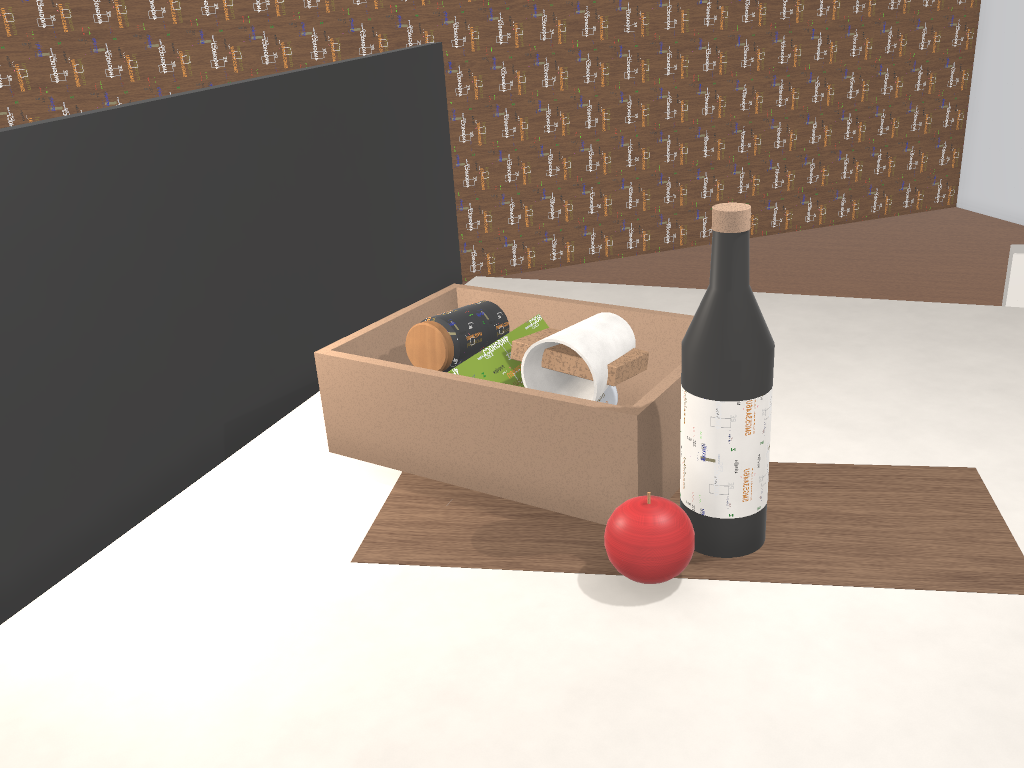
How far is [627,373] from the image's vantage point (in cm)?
98.5

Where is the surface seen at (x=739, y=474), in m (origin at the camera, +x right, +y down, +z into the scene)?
(0.191, 0.076, 0.811)

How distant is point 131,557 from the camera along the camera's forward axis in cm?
90.5

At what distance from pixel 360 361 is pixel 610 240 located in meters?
3.336

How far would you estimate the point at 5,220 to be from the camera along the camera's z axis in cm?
82.5

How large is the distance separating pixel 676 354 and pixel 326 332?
1.616 ft

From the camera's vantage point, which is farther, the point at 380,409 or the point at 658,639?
the point at 380,409

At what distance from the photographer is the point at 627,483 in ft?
2.865

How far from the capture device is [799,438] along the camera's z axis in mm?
1043

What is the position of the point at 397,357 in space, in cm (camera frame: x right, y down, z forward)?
(-13.5, -3.1, 113.9)

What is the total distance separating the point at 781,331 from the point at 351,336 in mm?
614

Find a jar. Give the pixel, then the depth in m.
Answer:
(455,335), 1.060 m

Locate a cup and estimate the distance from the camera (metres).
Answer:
[594, 349], 0.954 metres

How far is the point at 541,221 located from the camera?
13.445ft

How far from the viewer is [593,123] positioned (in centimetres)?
401.2

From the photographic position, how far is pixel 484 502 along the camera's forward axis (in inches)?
37.69

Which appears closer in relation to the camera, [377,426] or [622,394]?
[377,426]

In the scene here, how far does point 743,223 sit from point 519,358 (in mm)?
332

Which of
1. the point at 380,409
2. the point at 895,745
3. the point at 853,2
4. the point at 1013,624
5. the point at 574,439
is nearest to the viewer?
the point at 895,745
